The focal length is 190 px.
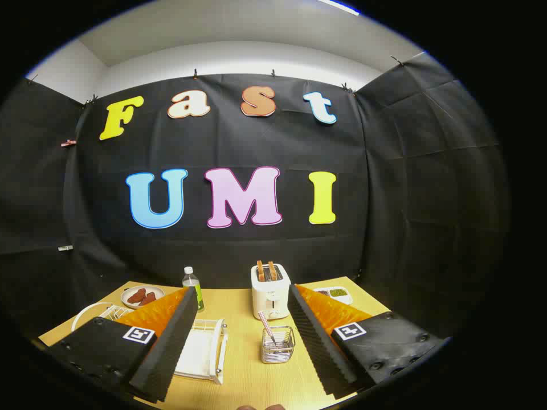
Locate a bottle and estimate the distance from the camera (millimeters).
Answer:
[192, 281], 524 millimeters

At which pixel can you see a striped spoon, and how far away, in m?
(266, 326), 0.350 m

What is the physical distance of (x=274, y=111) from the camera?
34.63 inches

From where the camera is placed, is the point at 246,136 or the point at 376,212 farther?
the point at 376,212

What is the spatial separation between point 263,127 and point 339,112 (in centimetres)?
53.2

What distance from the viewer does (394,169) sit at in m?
0.875

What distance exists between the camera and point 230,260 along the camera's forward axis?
0.822m

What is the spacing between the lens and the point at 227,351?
0.334 m

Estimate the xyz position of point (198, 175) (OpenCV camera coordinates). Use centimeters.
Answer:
(-33.9, -16.0, 79.0)

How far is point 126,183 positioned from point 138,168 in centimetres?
10.7

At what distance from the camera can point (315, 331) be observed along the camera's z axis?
0.074m

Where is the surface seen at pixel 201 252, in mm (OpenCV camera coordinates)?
(-326, 253, 792)

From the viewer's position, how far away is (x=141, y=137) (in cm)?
72.2

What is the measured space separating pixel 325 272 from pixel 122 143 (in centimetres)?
136.9

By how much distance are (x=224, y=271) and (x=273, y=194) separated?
1.570ft

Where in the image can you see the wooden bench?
(244, 381)

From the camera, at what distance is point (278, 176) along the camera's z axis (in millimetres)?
877

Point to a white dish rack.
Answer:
[201,350]

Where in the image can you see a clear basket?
[278,344]

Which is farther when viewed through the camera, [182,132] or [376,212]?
[376,212]

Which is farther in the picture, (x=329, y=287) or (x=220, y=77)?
(x=220, y=77)

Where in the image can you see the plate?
(88,314)

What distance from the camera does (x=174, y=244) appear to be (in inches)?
30.02
